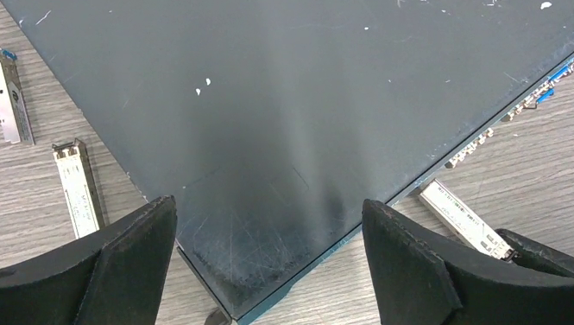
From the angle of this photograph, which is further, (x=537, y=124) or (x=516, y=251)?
(x=537, y=124)

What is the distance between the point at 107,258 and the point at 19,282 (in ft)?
0.08

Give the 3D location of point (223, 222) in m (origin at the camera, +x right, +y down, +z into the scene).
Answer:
(-0.028, 0.026, 0.164)

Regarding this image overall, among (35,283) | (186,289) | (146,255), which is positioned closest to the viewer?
(35,283)

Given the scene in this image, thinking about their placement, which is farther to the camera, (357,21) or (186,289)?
(186,289)

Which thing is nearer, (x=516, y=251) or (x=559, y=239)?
(x=516, y=251)

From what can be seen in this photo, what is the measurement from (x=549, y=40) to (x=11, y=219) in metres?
0.29

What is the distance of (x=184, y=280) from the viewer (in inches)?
7.93

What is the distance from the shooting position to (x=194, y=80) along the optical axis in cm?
17.0

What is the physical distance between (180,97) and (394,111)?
0.10m

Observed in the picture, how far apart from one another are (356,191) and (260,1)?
100 mm

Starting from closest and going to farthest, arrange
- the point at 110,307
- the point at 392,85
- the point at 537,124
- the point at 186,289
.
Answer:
the point at 110,307, the point at 392,85, the point at 186,289, the point at 537,124

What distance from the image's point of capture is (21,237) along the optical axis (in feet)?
0.65

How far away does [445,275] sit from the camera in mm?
80

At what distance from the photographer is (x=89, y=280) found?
3.13 inches

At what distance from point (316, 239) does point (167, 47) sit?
4.38 inches

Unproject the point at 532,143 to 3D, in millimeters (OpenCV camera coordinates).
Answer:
(146, -11, 226)

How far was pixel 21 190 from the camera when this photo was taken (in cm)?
19.9

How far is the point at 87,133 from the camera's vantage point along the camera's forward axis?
0.21 m

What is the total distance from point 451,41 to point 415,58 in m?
0.02

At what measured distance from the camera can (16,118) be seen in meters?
0.19

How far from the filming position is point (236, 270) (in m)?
0.16

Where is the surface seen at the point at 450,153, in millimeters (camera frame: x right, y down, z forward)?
(76, -4, 177)
